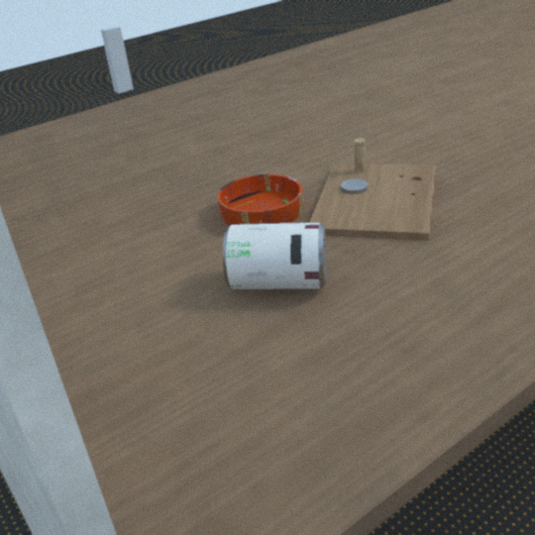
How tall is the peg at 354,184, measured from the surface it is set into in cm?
0.6 centimetres
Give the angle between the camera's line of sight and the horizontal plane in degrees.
32 deg
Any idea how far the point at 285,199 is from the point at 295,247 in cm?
23.6 centimetres
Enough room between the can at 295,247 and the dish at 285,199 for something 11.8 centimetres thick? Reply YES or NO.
NO
